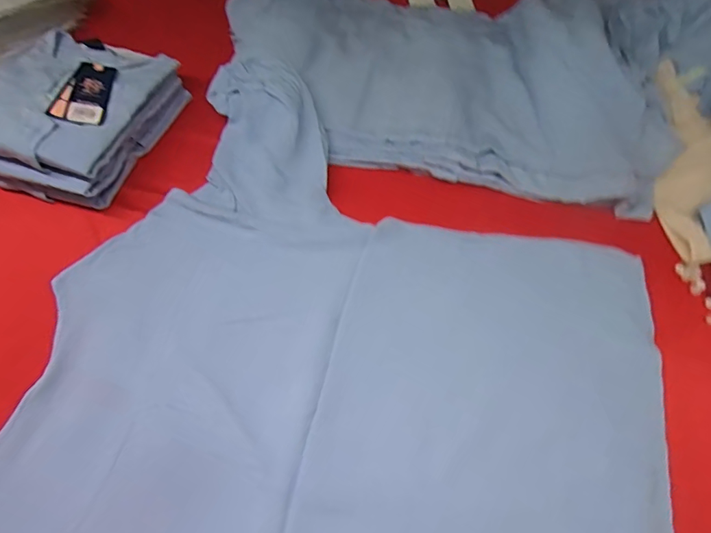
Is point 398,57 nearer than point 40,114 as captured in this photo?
No

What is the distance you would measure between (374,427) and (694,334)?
401mm

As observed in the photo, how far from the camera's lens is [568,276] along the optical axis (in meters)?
0.531

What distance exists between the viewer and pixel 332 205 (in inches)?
22.73

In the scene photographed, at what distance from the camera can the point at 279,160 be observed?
0.607 metres

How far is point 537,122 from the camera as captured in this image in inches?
25.43

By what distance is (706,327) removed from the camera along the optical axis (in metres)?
0.515

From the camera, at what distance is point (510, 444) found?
43.7cm

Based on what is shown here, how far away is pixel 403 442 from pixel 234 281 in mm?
271

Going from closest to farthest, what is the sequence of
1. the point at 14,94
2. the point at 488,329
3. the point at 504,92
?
1. the point at 488,329
2. the point at 14,94
3. the point at 504,92

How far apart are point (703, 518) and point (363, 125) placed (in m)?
0.604

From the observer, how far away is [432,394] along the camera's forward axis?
0.454 m

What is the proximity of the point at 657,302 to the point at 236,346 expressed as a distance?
51.7cm

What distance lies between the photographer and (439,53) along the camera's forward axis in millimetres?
726

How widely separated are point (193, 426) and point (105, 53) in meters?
0.556

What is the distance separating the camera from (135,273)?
0.501 metres

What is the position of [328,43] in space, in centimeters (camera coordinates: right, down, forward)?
(-4.4, -34.9, 71.4)

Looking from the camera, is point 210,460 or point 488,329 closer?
point 210,460

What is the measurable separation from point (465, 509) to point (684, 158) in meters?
0.554

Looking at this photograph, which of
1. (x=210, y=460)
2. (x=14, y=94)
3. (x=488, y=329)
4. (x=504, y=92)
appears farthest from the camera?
(x=504, y=92)

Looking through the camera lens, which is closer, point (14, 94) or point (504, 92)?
point (14, 94)

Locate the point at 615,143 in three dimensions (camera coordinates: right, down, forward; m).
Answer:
(0.342, -0.159, 0.597)

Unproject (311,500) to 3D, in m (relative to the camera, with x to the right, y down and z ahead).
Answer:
(-0.042, 0.225, 0.387)
